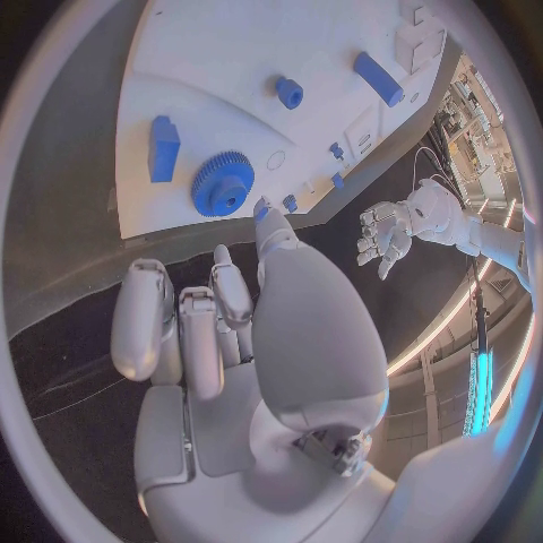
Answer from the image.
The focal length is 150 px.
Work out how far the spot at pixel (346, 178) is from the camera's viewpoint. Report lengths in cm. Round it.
32 centimeters

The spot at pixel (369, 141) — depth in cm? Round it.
19 centimeters

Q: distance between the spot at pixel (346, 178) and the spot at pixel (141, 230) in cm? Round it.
41 centimeters

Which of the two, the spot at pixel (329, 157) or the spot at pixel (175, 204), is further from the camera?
the spot at pixel (329, 157)

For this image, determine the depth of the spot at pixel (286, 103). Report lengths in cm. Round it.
7 centimeters

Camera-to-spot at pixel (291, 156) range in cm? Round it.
16 centimeters

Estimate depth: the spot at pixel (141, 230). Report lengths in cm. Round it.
12 centimeters

